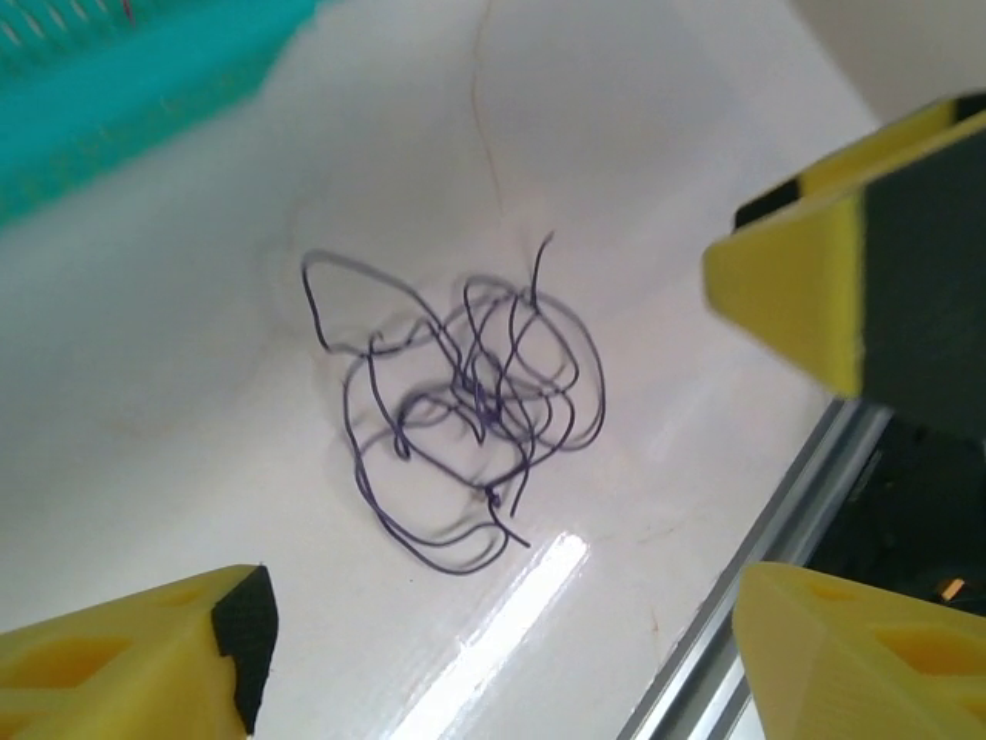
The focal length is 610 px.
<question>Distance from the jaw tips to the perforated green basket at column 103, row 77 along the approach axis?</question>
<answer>Around 8.6cm forward.</answer>
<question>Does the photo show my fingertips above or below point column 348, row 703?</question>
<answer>The fingertips appear above point column 348, row 703 in the photo.</answer>
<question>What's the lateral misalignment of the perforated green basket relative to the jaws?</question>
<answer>9.3cm left, approximately.</answer>
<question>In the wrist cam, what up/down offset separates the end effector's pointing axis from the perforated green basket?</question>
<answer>Estimate: 7.3cm up.</answer>
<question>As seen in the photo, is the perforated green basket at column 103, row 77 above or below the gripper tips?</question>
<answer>In the photo, the perforated green basket at column 103, row 77 is above the gripper tips.</answer>
